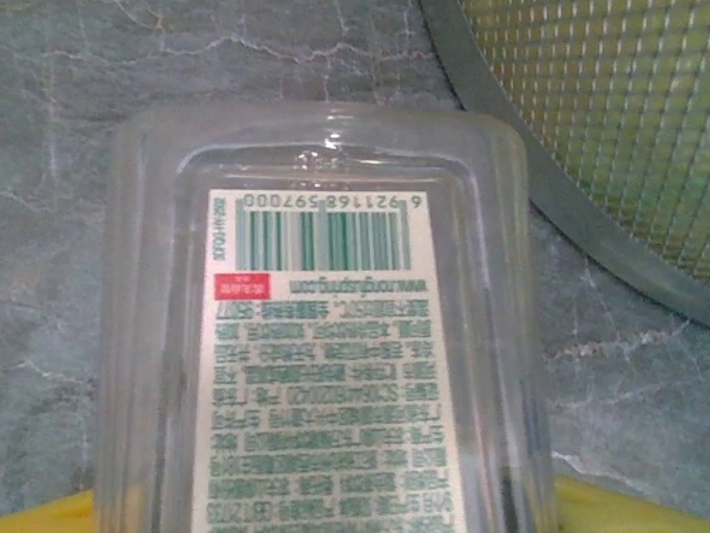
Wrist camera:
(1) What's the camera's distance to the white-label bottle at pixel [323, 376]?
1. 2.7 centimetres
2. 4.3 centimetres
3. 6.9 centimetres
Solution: 3
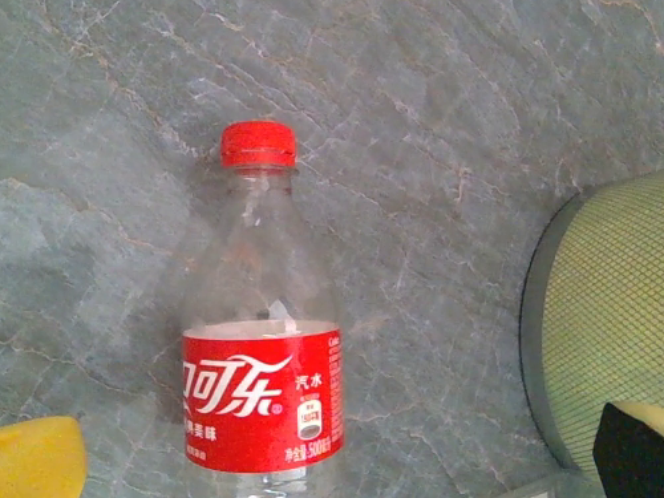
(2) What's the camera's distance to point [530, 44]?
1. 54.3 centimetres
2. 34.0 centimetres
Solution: 2
